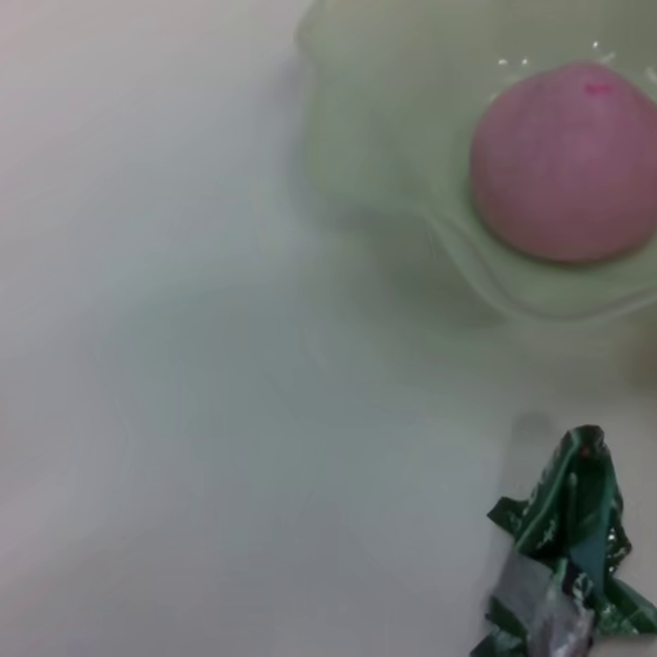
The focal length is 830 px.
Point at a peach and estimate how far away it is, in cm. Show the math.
Location: (572, 160)
Edge pixels: (573, 62), (573, 262)
Size in the image = 262 − 62 = 200 px
Actual size ≈ 6.3 cm
Distance = focal length × actual size / size in the image = 830 × 6.3 / 200 = 26.1 cm
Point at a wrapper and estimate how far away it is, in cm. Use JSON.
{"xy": [570, 561], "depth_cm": 20.3}
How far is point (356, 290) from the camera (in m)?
0.278
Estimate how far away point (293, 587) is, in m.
0.218
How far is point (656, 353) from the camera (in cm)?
25.8
